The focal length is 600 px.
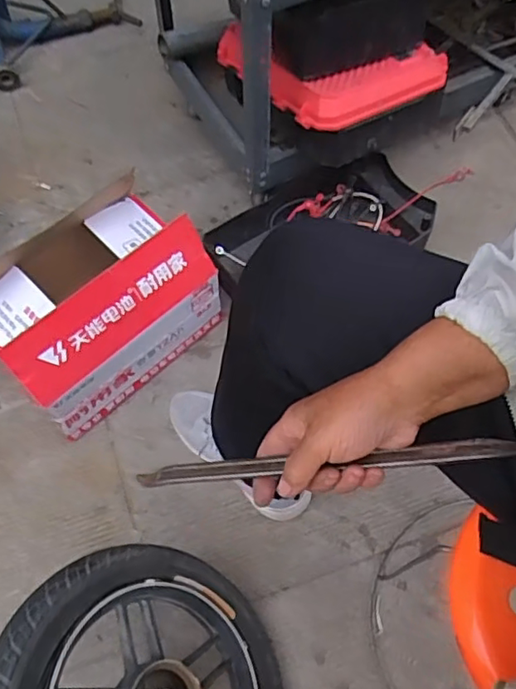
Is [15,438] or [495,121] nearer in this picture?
[15,438]

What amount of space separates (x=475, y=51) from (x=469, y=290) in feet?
3.04

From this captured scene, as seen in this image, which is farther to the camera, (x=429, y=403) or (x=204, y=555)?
(x=204, y=555)

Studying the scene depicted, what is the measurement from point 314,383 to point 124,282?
391mm

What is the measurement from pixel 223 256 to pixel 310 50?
0.33 m

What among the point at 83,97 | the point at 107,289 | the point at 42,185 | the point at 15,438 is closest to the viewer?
the point at 107,289

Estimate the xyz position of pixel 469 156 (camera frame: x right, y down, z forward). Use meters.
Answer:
(0.401, -0.354, 1.164)

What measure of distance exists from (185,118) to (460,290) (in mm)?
915

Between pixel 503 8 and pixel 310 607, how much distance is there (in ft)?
3.81

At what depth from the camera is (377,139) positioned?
0.95 metres

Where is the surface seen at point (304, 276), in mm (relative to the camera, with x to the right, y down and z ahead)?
(38, -55, 495)

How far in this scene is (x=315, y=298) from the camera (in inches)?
19.71

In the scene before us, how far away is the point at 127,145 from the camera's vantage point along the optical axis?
118.3 cm

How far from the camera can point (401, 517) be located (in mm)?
839

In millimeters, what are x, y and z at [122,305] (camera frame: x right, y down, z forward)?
(-182, -52, 819)

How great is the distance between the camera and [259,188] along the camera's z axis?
1047mm

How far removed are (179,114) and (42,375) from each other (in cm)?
68.3

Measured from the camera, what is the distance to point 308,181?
108.2cm

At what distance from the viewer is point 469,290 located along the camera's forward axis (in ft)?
1.31

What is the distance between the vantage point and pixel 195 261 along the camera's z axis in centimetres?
86.7

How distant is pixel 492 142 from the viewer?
1199mm

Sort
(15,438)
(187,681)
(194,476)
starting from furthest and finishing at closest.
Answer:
(15,438), (187,681), (194,476)

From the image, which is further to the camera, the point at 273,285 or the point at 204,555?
the point at 204,555
